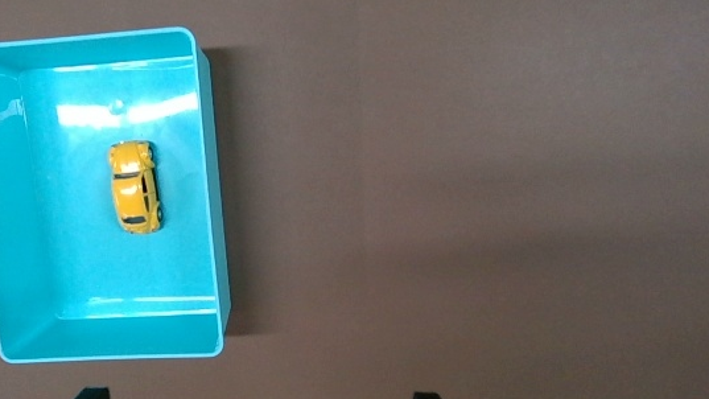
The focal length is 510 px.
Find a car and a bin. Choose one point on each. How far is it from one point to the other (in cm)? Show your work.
Car: pixel (135, 185), depth ≈ 55.9 cm
Bin: pixel (7, 237), depth ≈ 54.9 cm
Difference in the image plane ≈ 14.7 cm
Depth difference = 55.9 - 54.9 = 1.0 cm
Straight-line distance = sqrt(difference in the image plane^2 + depth difference^2) = sqrt(14.7^2 + 1.0^2) = 14.7 cm
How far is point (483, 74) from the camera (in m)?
0.551
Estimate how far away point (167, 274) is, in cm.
61.4
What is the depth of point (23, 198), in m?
0.579
